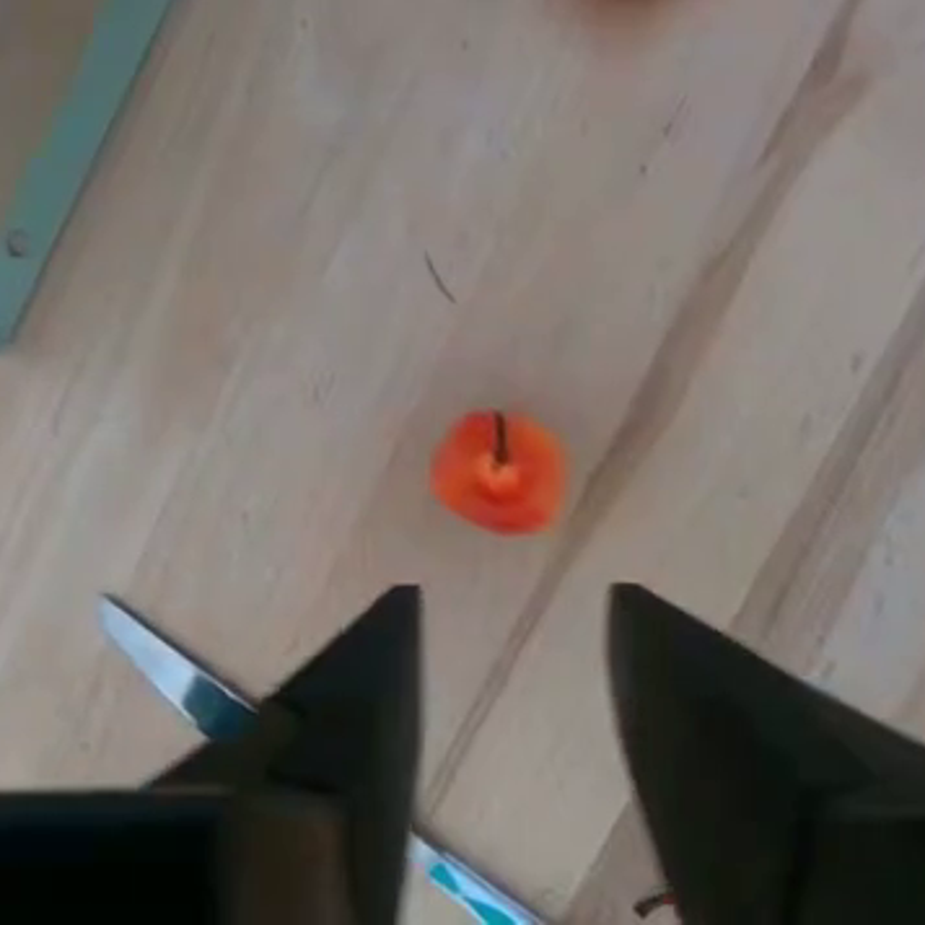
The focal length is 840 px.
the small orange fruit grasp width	3.2 cm.
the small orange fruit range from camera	18.5 cm.
